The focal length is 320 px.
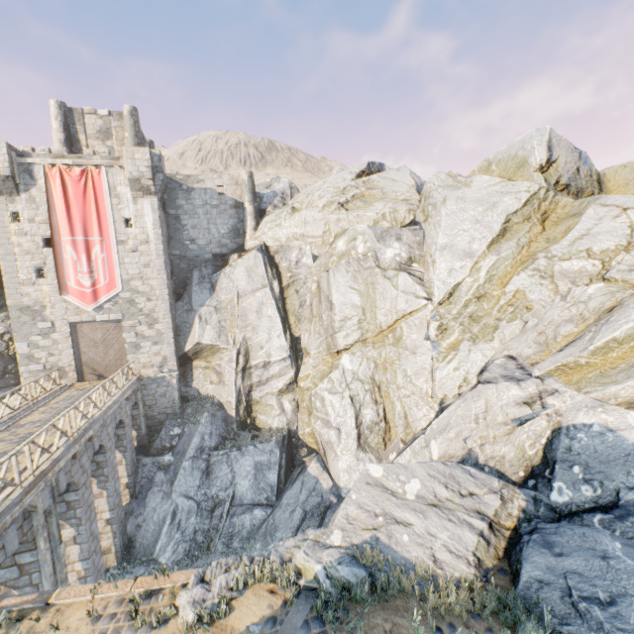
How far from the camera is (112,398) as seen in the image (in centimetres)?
1686

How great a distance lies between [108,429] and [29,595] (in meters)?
11.2

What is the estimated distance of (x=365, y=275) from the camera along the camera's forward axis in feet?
59.8

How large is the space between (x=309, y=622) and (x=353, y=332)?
13153 millimetres

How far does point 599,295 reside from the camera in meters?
10.5

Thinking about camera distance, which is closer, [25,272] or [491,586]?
[491,586]

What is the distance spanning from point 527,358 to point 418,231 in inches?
382

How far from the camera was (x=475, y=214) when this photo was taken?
1570 centimetres

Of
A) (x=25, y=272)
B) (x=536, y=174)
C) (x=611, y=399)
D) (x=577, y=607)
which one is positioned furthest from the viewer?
(x=25, y=272)

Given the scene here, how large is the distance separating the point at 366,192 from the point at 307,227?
17.3 ft

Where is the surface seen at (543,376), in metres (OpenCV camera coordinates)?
(6.66, 1.76, 9.33)

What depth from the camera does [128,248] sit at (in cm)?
2072

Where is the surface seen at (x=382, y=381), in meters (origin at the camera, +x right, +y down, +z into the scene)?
(3.29, 3.24, 15.83)

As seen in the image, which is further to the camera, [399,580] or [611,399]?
[611,399]

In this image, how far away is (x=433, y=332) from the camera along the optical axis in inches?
557

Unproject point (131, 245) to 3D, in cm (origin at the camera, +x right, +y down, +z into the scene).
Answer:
(-1219, -472, 2081)

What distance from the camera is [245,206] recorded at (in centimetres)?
2500

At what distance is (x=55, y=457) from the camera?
10977 mm

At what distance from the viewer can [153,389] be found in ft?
71.9

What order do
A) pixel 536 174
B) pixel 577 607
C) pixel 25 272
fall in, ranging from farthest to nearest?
pixel 25 272, pixel 536 174, pixel 577 607

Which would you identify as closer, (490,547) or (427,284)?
(490,547)

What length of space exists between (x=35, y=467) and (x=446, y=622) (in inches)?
470

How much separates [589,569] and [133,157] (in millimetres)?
26066
